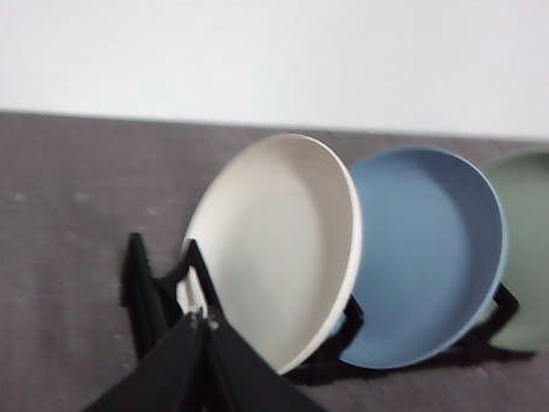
Q1. Operator question: is the light blue plate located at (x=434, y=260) on the right of the gripper?
A1. yes

Q2. Would the hand remain short of the light blue plate following a 50 centimeters forward move along its axis?
A2. no

